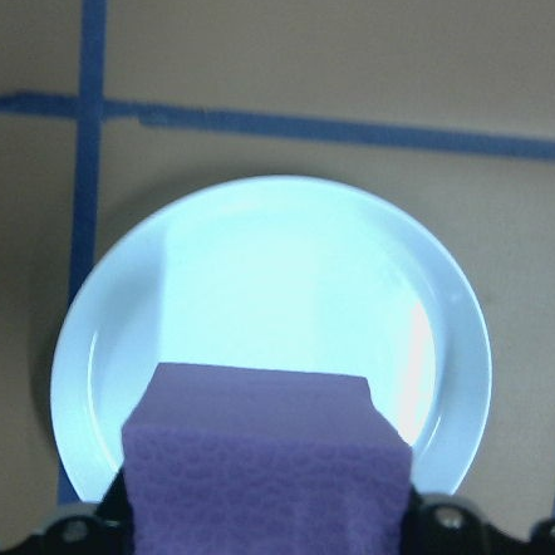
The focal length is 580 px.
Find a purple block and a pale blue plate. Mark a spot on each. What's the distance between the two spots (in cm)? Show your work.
Purple block: pixel (264, 456), depth ≈ 11.7 cm
Pale blue plate: pixel (452, 330), depth ≈ 26.1 cm
Gap across the image ≈ 9.8 cm
Depth gap = 26.1 − 11.7 = 14.4 cm
Total distance = √(gap across the image² + depth gap²) = √(9.8² + 14.4²) = 17.4 cm
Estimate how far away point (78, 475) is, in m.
0.253
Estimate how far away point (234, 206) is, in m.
0.248
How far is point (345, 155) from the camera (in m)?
0.254
